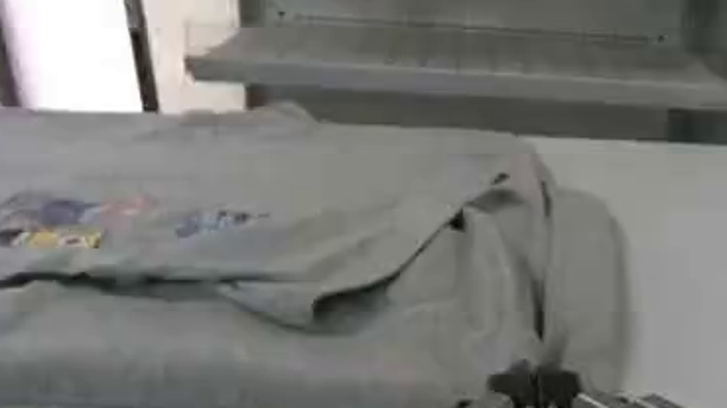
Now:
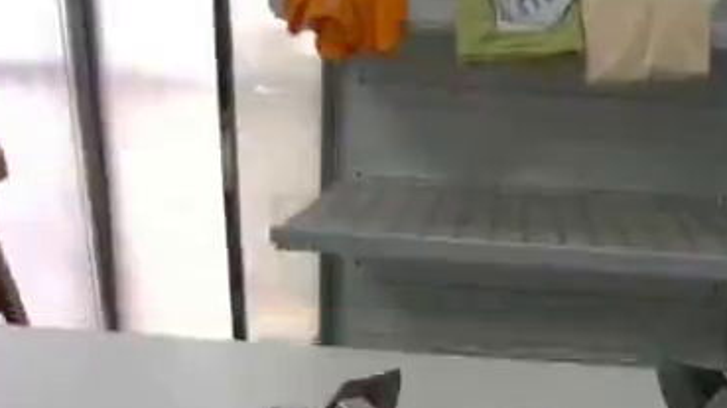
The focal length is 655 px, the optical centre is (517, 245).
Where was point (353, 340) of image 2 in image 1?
hidden
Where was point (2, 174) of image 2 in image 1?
out of view
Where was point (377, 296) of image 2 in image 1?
hidden
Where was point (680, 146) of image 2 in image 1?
out of view
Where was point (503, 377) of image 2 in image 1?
[422, 143]
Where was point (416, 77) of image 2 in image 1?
out of view
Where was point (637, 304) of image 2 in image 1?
hidden
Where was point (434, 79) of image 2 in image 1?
out of view
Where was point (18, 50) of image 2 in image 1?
out of view
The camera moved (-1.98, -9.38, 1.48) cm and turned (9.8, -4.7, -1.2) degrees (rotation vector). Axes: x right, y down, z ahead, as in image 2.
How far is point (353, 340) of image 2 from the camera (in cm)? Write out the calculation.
Match in image 1: hidden, so can't triangulate
Depth ≈ 149.1 cm
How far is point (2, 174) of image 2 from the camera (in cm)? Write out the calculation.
Match in image 1: out of view, so can't triangulate
Depth ≈ 143.6 cm
